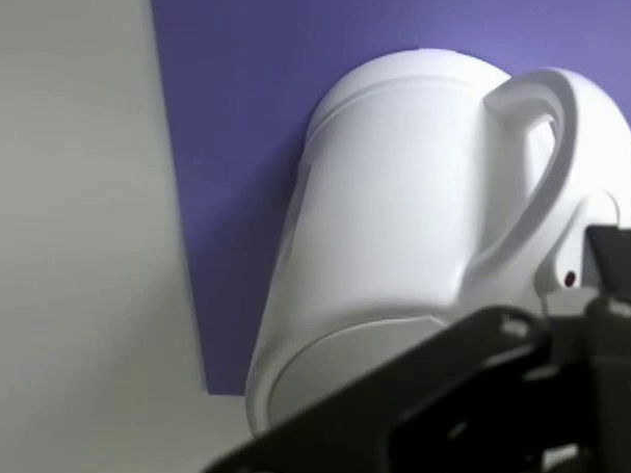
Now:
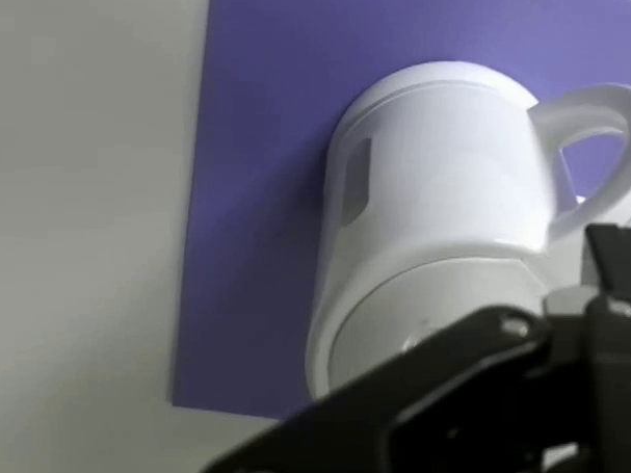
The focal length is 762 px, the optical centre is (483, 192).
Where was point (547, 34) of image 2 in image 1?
[516, 10]
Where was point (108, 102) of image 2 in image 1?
[78, 127]
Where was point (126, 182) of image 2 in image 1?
[113, 201]
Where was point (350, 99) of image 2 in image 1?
[316, 100]
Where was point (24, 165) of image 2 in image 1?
[15, 194]
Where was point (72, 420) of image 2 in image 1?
[118, 414]
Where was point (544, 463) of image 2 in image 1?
on the gripper
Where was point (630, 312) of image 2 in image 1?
on the gripper
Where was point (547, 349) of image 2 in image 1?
on the gripper
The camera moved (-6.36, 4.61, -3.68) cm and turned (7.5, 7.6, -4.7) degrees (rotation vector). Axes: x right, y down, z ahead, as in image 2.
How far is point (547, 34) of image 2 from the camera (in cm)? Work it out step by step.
Match in image 1: (516, 10)
Lens distortion: small
Corrected for the turn = (516, 10) rotated by (-7.5, -7.6, 4.7) degrees = (426, 112)
Parallax in x = 426 − 547 = -121 px
Pixels from centre = 426 − 483 = -57 px
Depth = (focal length × move right − pixels from centre × move ahead) ÷ parallax = (762 × (-6.36) − (-57) × (-3.68)) ÷ (-121) = (-4846.32 − 209.76) ÷ (-121) = -5056.08 ÷ (-121) = 41.8 cm
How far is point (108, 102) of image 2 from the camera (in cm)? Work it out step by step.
Match in image 1: (78, 127)
Lens distortion: small
Corrected for the turn = (78, 127) rotated by (-7.5, -7.6, 4.7) degrees = (-56, 186)
Parallax in x = -56 − 108 = -164 px
Pixels from centre = -56 − 483 = -539 px
Depth = (focal length × move right − pixels from centre × move ahead) ÷ parallax = (762 × (-6.36) − (-539) × (-3.68)) ÷ (-164) = (-4846.32 − 1983.52) ÷ (-164) = -6829.84 ÷ (-164) = 41.6 cm
